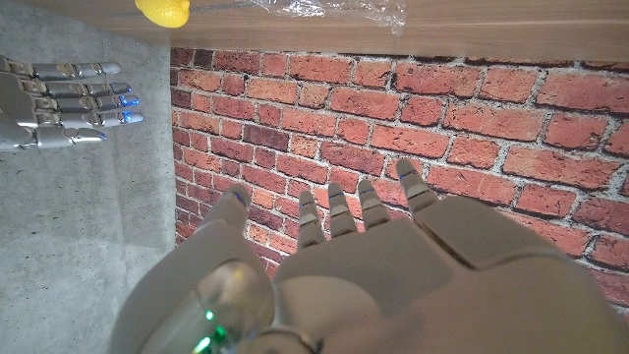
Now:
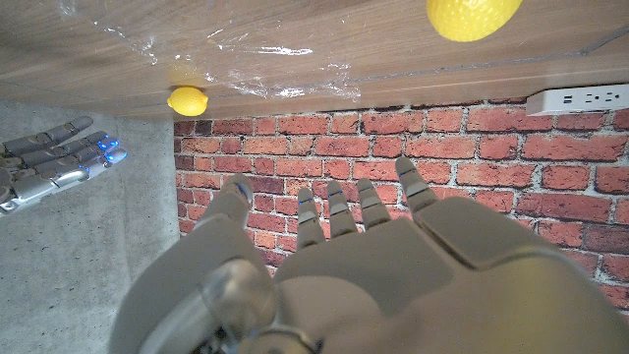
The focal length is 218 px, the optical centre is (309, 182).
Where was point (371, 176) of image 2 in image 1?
[394, 146]
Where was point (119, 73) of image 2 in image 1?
out of view
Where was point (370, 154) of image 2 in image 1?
[397, 118]
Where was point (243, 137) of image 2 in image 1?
[247, 76]
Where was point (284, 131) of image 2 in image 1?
[296, 74]
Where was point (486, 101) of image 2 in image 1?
[577, 64]
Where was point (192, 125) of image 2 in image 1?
[190, 54]
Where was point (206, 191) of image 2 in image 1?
[204, 135]
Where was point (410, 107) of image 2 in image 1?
[464, 61]
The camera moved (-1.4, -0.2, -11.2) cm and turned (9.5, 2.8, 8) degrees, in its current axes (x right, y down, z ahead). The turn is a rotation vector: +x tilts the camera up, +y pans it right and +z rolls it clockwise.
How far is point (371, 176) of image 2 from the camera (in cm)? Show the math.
Same point in image 1: (394, 146)
Lens distortion: small
Corrected for the turn = (394, 146) rotated by (-9.5, -2.8, -8) degrees = (377, 172)
Shift in x = 377 - 371 = 6 px, too small to triangulate
Estimated depth ≈ 70.8 cm
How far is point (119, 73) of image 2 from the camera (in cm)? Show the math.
Same point in image 1: out of view, so can't triangulate
Estimated depth ≈ 40.9 cm
